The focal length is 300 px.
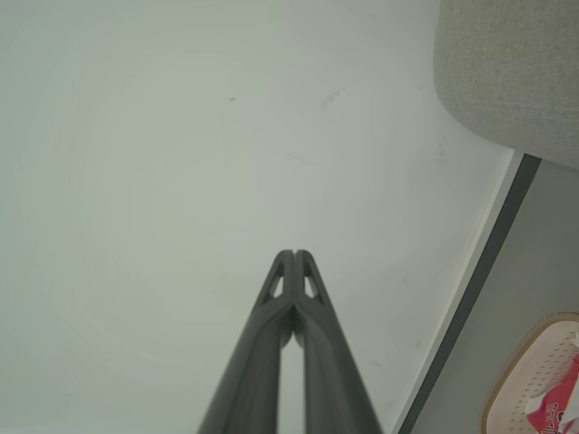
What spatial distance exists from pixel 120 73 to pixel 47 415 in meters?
0.967

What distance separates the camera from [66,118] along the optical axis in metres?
0.514

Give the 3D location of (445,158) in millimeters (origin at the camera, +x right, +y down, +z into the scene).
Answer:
(295, -111, 549)

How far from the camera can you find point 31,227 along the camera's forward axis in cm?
58.4

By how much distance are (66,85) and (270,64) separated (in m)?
0.340

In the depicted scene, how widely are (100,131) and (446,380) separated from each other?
101.0 cm

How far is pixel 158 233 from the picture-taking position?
60.1 centimetres

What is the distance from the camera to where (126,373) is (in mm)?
741

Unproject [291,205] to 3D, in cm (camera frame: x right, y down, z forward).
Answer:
(0.4, -2.3, 58.2)

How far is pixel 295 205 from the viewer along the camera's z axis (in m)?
0.582

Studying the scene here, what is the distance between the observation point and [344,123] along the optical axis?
527mm

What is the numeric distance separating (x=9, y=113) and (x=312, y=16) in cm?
53.7

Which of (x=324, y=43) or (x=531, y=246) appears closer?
(x=324, y=43)

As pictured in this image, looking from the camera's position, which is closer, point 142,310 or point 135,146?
point 135,146

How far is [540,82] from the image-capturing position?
207mm

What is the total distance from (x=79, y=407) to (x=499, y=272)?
1.171 meters

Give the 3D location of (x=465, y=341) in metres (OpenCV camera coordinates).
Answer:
(0.455, 0.322, 0.708)

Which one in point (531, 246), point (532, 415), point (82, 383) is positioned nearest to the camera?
point (532, 415)

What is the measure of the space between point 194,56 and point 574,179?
68.5 centimetres

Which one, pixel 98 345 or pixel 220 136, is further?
pixel 98 345

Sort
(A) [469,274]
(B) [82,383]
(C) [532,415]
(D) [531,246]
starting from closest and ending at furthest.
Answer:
(C) [532,415], (D) [531,246], (A) [469,274], (B) [82,383]

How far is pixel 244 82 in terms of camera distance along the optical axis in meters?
0.504

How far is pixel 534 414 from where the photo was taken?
39.6 cm
